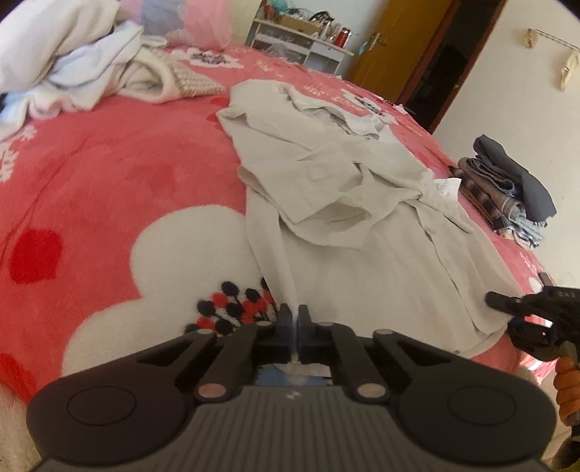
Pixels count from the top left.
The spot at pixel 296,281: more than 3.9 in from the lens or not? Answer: yep
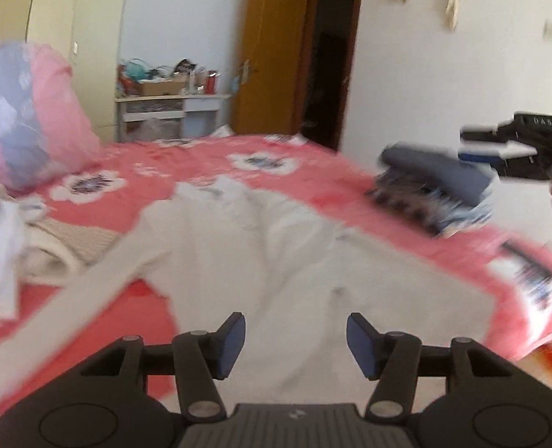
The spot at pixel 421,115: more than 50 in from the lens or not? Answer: yep
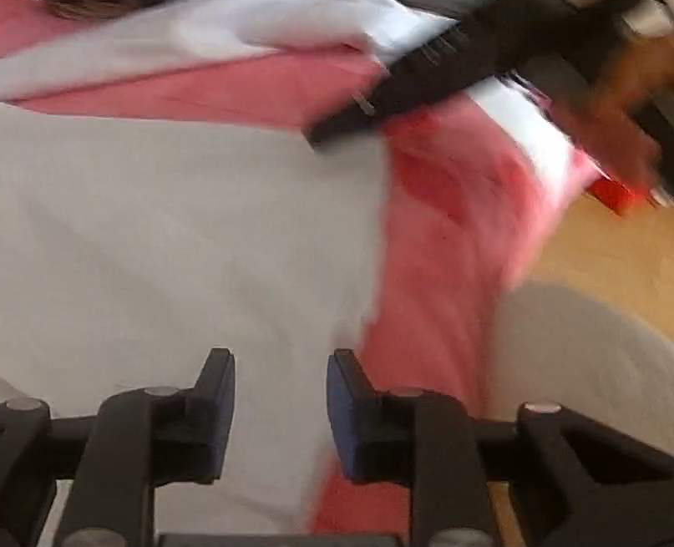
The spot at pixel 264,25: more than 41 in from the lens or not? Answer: nope
